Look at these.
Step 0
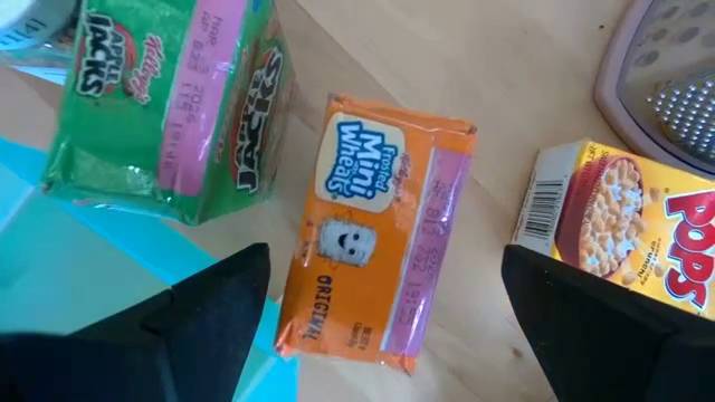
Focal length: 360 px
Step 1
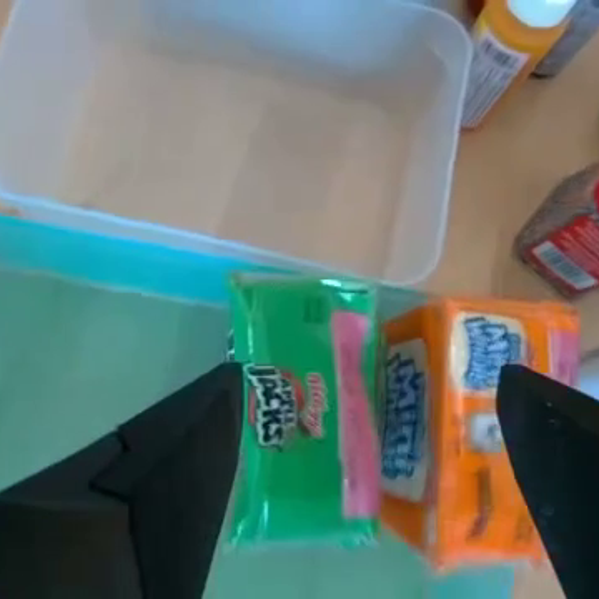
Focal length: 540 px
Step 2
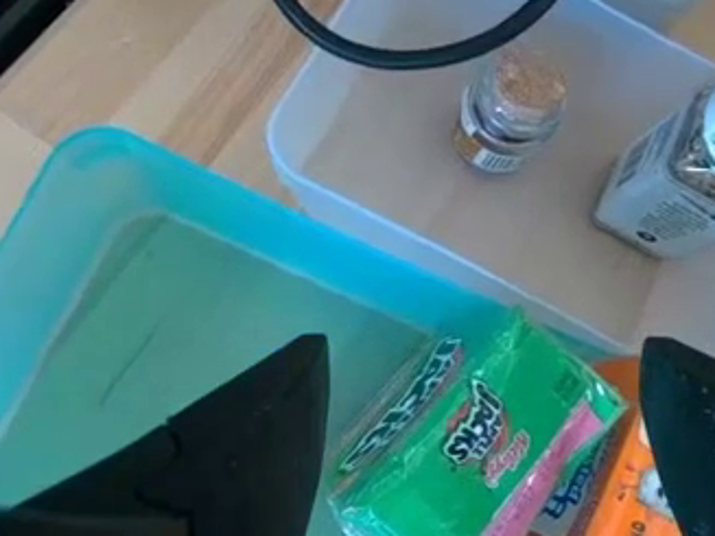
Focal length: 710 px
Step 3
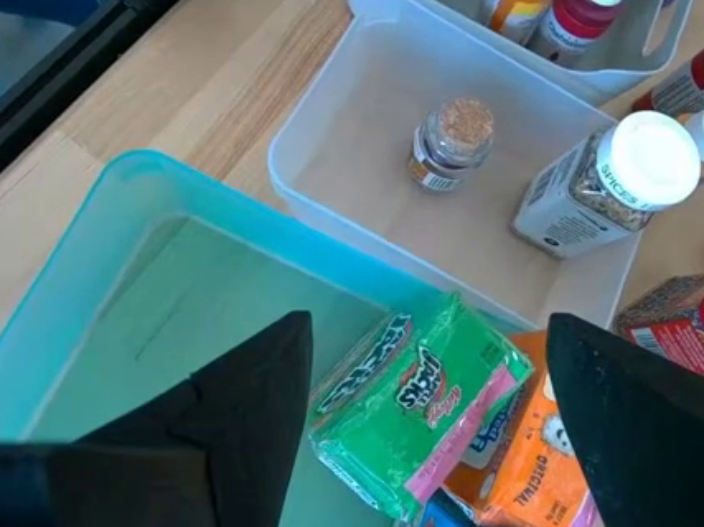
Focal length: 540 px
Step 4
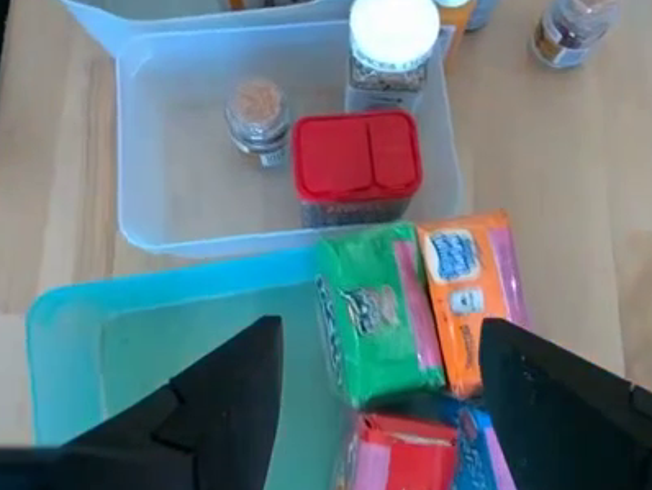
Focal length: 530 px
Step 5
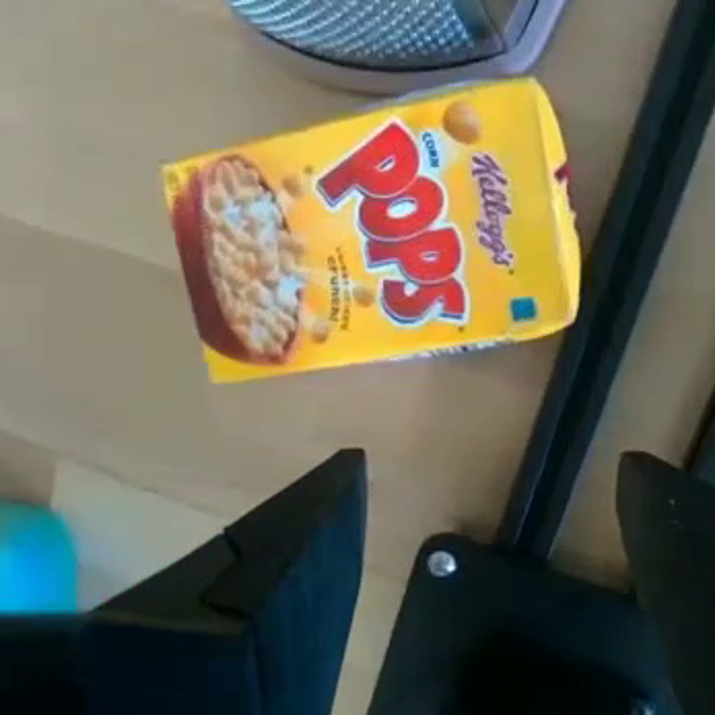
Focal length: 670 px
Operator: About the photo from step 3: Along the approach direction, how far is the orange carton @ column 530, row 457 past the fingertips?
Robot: 47 millimeters.
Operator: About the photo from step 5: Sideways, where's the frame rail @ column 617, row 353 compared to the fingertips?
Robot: 50 millimeters to the right.
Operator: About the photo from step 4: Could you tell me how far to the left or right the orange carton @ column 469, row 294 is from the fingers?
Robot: 43 millimeters to the right.
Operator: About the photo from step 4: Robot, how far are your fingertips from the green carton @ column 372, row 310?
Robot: 104 millimeters.
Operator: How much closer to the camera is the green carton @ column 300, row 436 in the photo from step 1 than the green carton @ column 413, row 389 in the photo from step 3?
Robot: 44 millimeters.
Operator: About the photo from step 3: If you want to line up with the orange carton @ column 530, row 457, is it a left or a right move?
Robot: Right.
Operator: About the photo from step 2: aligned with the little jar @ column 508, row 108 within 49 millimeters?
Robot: Yes.
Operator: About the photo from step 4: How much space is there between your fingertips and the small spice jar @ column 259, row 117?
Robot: 220 millimeters.
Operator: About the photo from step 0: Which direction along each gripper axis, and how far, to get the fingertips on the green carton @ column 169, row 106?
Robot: 55 millimeters to the left, 46 millimeters up and 7 millimeters back.
